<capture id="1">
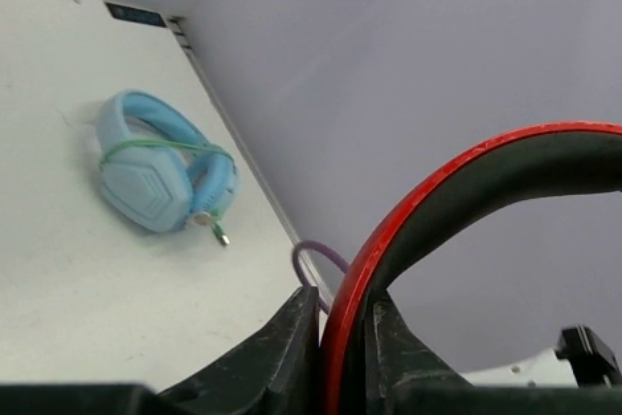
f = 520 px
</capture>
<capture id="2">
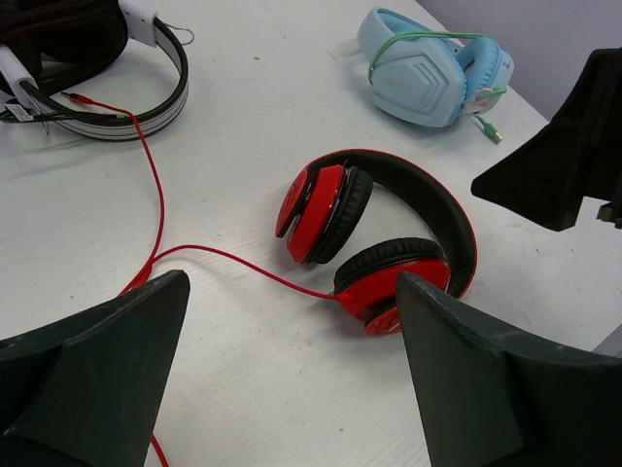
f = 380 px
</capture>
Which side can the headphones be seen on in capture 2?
Right.
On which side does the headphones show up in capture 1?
Left.
